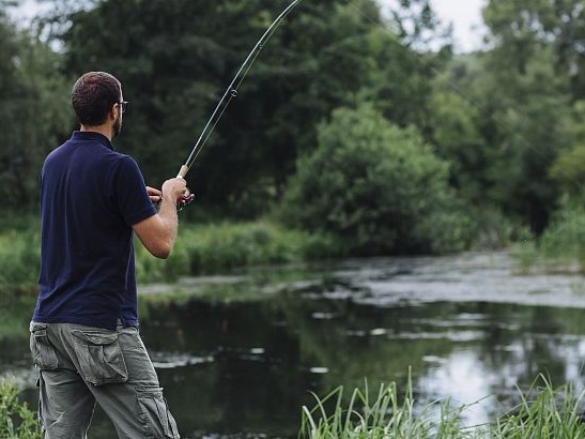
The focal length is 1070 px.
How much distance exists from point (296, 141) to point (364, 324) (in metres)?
28.4

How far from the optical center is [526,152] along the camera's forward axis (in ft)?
159

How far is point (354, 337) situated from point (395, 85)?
3702cm

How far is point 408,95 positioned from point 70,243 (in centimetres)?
4752

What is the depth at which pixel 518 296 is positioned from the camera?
18.8 m

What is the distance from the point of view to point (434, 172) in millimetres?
37299

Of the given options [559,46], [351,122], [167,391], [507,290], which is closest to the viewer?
[167,391]

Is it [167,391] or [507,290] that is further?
[507,290]

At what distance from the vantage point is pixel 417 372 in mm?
11044

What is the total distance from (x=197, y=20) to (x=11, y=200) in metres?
11.6

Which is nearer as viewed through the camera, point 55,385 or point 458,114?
point 55,385

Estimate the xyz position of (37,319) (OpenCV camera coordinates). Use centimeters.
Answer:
(-95, 37, 397)

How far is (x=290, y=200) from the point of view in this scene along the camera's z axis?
36.2m

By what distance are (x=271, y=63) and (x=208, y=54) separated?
3349 millimetres

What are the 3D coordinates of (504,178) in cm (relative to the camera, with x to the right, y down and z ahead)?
(986, -192, 4975)

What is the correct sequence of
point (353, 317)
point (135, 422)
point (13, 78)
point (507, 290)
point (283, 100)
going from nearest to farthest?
point (135, 422) < point (353, 317) < point (507, 290) < point (13, 78) < point (283, 100)

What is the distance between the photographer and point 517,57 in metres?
59.5

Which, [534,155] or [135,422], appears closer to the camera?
[135,422]

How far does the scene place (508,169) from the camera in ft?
163

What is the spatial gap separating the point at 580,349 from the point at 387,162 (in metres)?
22.7

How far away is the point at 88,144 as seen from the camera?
156 inches

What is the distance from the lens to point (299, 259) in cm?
3247

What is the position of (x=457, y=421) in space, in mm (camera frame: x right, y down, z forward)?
(792, 970, 5140)
